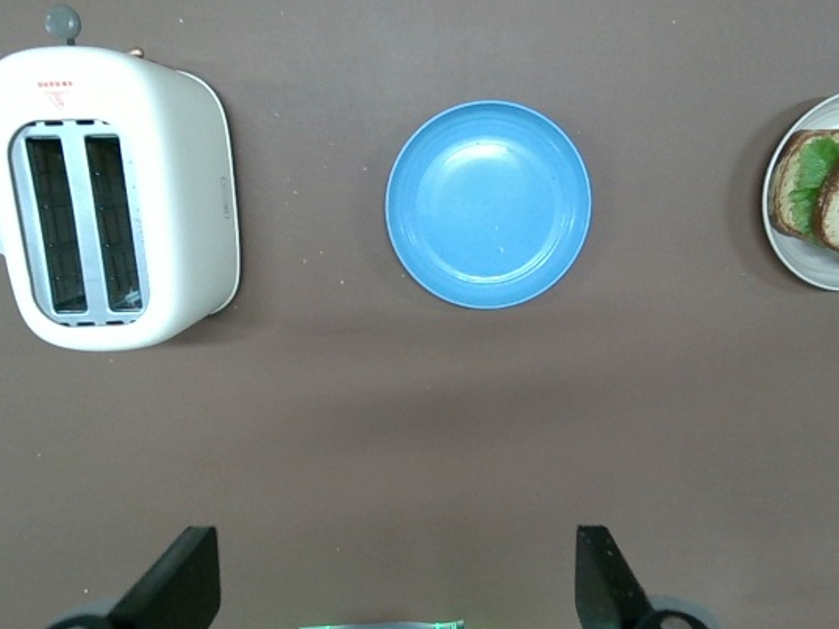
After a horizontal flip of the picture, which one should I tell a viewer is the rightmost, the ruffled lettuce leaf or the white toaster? the white toaster
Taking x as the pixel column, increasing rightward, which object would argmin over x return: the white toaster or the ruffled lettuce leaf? the white toaster
